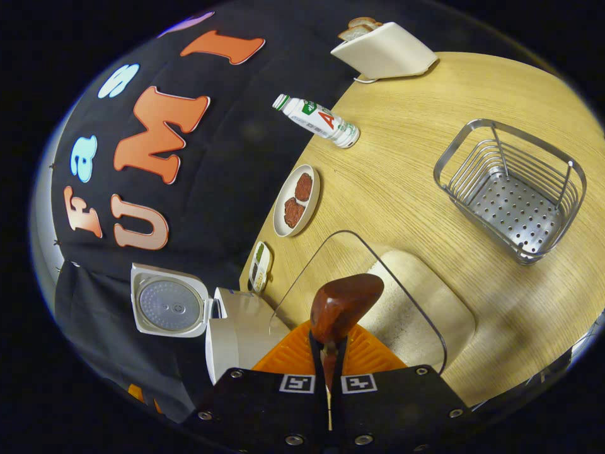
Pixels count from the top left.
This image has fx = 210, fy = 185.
depth of the point at (187, 200)
Answer in centimetres. Roughly is fine. Tell me briefly.
The camera is 70 cm from the point at (187, 200).
Estimate the distance that separates the point at (284, 232) and the point at (227, 192). Answer in centimetres. Roughly is fine. Tell me briefly.
The distance is about 36 cm.
Tell me the distance from the viewpoint to the point at (234, 346). Answer in centimetres. Roughly is fine. Tell me briefly.
Roughly 25 cm from the viewpoint.
If I'm looking through this camera, how far away is the point at (284, 232)? Answer in centimetres. Roughly is fine. Tell me briefly.
Looks like 53 cm.
